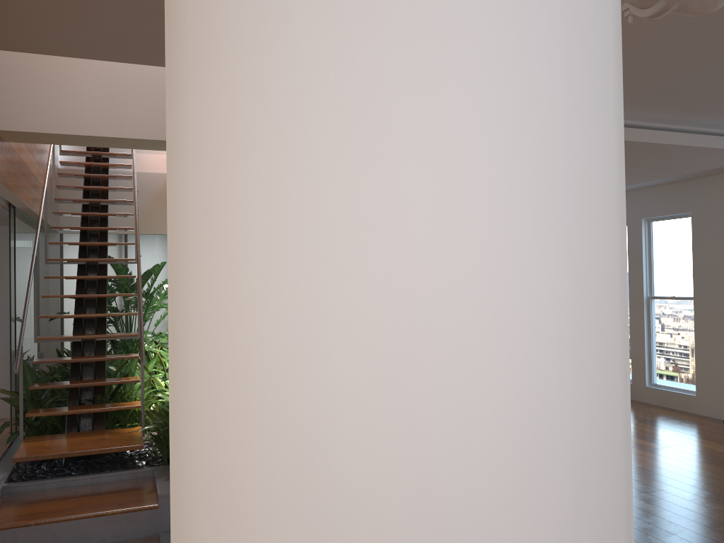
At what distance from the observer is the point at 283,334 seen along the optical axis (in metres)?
0.33

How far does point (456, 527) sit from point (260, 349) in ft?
0.44

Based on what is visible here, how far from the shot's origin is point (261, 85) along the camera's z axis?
33 cm

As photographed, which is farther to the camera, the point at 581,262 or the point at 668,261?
the point at 668,261

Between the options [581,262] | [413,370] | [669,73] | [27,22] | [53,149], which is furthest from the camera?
[53,149]

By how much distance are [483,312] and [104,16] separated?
2.78m

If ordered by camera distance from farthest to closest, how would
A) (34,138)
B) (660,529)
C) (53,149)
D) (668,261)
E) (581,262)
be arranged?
(668,261) → (53,149) → (34,138) → (660,529) → (581,262)

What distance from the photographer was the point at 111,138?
13.8 ft

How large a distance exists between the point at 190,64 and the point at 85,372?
5.27 m

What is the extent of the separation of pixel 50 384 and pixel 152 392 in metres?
1.05

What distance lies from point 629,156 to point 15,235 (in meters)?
5.10

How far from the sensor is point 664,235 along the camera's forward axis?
778cm

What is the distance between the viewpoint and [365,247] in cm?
32

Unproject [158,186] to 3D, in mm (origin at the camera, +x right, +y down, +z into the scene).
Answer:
(-2721, -1136, 8362)

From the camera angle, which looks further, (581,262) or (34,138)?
(34,138)

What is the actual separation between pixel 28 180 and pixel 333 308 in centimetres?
578

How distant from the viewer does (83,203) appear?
262 inches

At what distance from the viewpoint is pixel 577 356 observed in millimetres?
344

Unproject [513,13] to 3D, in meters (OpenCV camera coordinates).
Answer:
(0.08, -0.14, 0.33)

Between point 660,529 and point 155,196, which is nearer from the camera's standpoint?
point 660,529

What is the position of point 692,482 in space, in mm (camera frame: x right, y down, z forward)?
(2544, 1624, 4825)

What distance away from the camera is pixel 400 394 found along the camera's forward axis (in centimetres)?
31

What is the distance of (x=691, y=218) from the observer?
292 inches
